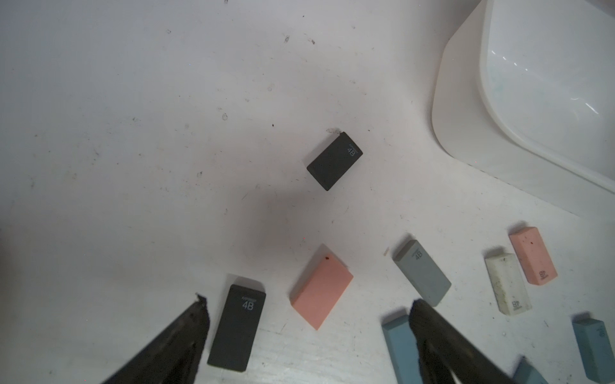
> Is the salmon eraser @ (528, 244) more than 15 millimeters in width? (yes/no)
yes
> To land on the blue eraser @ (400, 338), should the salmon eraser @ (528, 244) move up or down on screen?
down
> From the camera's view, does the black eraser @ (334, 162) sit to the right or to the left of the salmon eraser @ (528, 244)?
left
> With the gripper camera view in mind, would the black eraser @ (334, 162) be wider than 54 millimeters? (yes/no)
no
